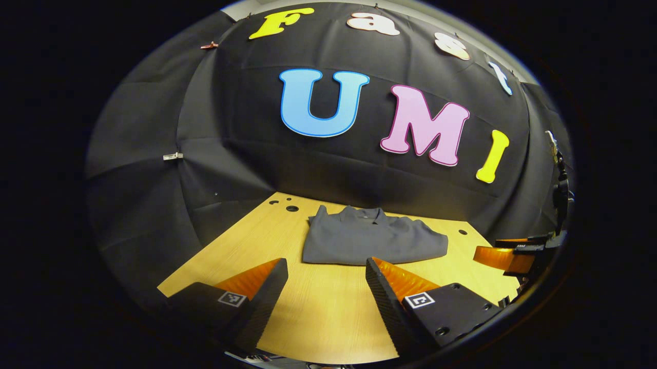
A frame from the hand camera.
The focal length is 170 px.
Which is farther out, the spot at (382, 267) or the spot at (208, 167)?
spot at (208, 167)

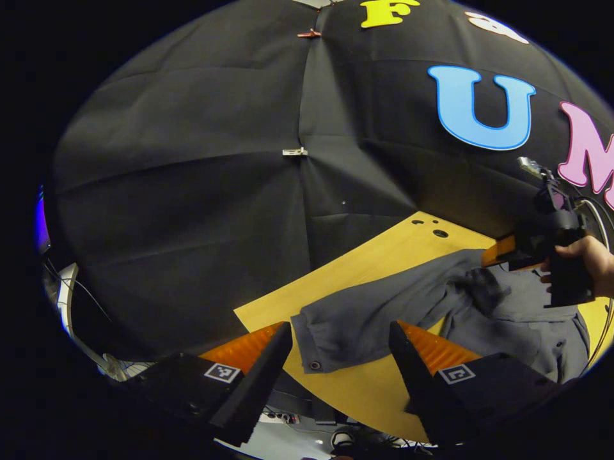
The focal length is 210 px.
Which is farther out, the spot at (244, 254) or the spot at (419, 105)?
spot at (244, 254)

